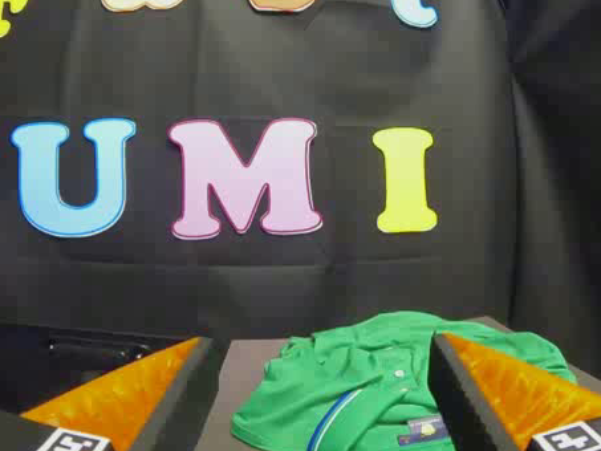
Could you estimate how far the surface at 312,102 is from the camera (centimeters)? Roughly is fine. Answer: 108
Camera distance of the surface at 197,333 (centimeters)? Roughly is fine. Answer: 103
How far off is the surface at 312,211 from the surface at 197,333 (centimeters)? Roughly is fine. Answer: 45
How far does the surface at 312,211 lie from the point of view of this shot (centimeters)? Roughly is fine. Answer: 108
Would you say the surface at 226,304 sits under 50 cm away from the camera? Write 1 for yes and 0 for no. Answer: 0
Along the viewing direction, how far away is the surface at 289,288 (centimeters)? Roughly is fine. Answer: 107
